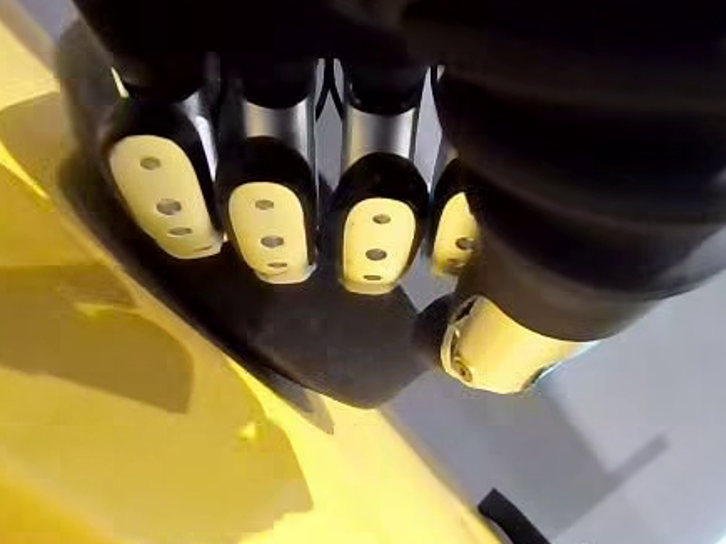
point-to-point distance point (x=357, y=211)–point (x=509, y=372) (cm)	5.3
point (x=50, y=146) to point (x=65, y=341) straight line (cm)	7.8
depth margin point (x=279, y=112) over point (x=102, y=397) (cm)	2.3
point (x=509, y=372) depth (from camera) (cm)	11.8
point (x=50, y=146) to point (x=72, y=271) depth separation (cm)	3.6
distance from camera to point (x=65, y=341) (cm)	7.9
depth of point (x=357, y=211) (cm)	10.6
